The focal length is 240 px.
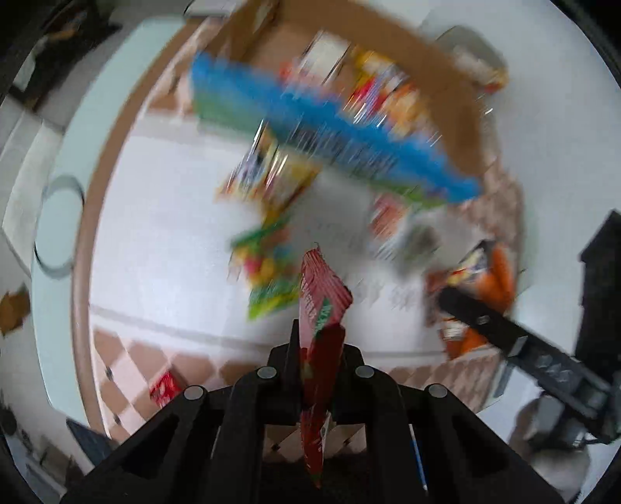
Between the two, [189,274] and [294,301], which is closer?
[189,274]

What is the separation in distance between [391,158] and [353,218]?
0.10 meters

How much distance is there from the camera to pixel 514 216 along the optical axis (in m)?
0.44

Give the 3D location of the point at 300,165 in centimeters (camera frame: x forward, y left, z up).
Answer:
(24.7, 1.2, 10.6)

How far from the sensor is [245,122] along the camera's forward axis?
0.19 m

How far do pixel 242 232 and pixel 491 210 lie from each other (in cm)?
48.5

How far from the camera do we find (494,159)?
0.40m

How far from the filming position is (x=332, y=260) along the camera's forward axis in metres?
0.27

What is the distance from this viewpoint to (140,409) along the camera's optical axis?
0.21 metres

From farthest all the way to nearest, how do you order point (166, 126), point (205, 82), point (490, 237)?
point (490, 237) → point (166, 126) → point (205, 82)

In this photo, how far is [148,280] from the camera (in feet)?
0.68

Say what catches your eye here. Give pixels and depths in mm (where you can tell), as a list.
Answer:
- red snack packet (320, 310)
- white mat (162, 233): 209 mm
- green candy bag (267, 279): 247 mm
- small red packet (164, 390): 213 mm
- yellow packet (271, 178): 238 mm

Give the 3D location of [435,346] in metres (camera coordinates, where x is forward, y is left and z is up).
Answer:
(0.343, -0.205, -0.140)

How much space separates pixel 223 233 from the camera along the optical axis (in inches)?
9.04

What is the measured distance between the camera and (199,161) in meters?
0.21

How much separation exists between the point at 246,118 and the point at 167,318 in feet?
0.70

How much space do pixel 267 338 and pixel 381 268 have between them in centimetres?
16.3
